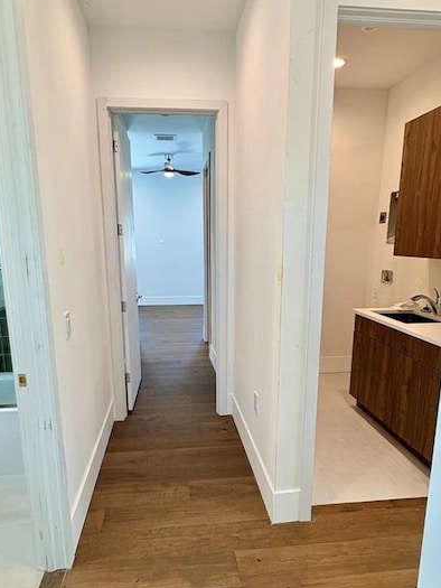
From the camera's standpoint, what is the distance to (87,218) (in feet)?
7.26

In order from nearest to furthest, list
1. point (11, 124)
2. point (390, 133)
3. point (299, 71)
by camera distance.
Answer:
point (11, 124)
point (299, 71)
point (390, 133)

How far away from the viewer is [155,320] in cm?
629

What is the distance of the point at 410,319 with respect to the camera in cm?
295

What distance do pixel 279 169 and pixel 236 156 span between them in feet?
3.59

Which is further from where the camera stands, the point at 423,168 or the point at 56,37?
the point at 423,168

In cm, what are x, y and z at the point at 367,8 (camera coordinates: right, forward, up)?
(59, 156, 114)

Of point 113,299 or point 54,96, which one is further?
point 113,299

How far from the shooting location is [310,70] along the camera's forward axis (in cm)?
154

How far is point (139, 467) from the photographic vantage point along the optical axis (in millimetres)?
2202

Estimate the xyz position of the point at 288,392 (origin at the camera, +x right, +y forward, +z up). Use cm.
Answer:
(32, 171, -48)

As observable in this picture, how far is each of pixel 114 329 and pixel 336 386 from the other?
223 cm

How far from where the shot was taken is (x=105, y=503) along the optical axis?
6.17ft

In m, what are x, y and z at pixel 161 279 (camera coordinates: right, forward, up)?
(-1.27, 7.68, 0.27)

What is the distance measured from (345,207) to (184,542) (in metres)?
3.32

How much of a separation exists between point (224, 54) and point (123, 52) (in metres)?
0.69

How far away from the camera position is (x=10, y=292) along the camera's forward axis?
1.33 meters

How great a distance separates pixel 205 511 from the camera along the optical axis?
72.4 inches

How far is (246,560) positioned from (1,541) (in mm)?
1165

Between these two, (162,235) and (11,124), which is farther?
(162,235)

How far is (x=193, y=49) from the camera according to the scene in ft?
8.51

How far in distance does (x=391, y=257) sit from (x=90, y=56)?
3.01 meters

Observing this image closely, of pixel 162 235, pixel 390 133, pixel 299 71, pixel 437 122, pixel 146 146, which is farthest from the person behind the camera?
pixel 162 235
